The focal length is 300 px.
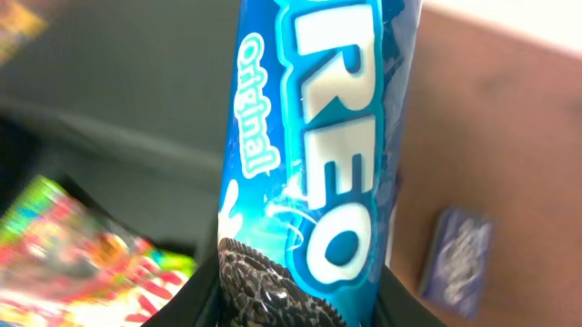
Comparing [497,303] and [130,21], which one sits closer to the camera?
[497,303]

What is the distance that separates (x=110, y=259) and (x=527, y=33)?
479mm

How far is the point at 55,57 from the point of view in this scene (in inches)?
9.36

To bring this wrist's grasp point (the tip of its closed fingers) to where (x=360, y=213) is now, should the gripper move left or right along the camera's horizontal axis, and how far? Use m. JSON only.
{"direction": "right", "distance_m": 0.017}

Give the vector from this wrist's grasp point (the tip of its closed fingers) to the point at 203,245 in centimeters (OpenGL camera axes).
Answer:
(-7.1, -3.5, -15.2)

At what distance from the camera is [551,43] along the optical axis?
0.330m

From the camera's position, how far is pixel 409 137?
0.941 ft

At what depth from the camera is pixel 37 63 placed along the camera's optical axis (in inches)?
8.99

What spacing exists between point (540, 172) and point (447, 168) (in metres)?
0.091

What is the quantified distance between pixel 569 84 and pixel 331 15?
0.386 metres

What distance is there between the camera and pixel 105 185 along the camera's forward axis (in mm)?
259

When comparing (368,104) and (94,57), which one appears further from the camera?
(94,57)

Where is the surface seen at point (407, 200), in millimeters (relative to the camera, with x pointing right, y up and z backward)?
(108, -35, -267)

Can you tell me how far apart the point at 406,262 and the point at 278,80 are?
0.234 meters

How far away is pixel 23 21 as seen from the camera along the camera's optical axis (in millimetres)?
314

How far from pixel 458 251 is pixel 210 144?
0.677 ft

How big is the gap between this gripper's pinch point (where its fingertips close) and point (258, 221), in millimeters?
35

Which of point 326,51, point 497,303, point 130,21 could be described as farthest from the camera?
point 130,21

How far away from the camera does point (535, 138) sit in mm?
291

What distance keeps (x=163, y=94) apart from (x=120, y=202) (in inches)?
4.13

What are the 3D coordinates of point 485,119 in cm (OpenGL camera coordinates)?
(19.9, 4.3, -29.6)

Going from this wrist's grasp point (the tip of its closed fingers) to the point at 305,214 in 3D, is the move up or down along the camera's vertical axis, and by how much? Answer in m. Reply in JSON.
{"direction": "up", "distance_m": 0.023}

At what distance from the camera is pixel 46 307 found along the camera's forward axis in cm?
20.4

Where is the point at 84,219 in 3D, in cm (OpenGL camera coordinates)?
(-16.6, -4.7, -23.8)

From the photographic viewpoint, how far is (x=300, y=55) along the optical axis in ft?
0.214

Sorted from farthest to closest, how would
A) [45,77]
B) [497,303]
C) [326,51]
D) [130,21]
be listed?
[130,21], [497,303], [45,77], [326,51]
